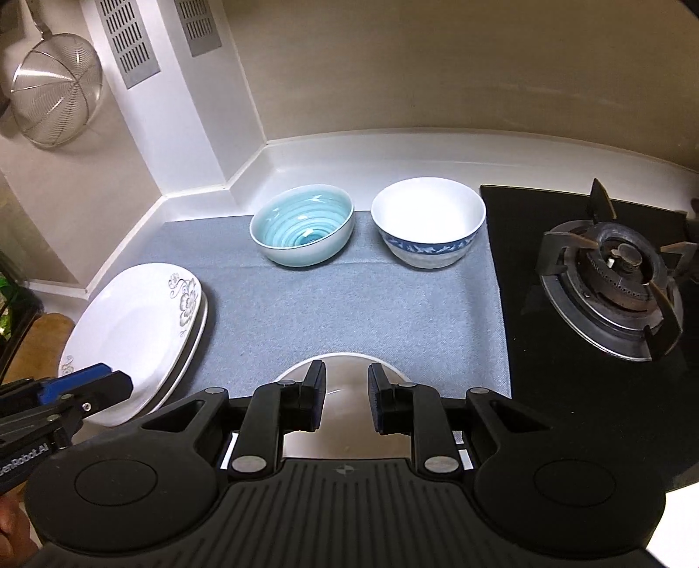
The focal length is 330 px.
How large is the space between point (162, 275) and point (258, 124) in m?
0.321

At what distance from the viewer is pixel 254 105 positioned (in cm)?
47.9

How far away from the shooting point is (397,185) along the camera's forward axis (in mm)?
350

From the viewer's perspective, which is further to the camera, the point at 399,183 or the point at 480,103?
the point at 480,103

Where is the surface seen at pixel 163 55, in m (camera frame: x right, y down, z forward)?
(-0.242, -0.314, 0.289)

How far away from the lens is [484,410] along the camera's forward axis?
0.259 feet

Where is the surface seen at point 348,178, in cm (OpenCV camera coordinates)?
(0.0, -18.5, 49.4)

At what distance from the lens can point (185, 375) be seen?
0.301 metres

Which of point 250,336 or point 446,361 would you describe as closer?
point 446,361

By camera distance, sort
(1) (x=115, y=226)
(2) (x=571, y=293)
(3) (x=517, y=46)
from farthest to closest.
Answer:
(1) (x=115, y=226)
(3) (x=517, y=46)
(2) (x=571, y=293)

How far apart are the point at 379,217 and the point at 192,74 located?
32.6 cm

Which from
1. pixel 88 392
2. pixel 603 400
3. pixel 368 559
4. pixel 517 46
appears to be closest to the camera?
pixel 368 559

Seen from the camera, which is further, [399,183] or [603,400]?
[399,183]

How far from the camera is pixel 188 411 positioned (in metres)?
0.079

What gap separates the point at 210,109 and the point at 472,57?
38.2 cm

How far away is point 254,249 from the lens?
407 mm

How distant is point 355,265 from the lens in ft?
1.169

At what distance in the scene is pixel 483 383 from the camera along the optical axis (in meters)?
0.234

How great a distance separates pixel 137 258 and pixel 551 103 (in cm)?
68.0

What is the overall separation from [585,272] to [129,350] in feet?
1.641

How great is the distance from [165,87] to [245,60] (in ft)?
0.499

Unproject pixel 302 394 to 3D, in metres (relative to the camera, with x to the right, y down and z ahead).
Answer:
(-0.015, 0.032, 0.102)

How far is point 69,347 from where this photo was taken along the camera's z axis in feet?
0.984
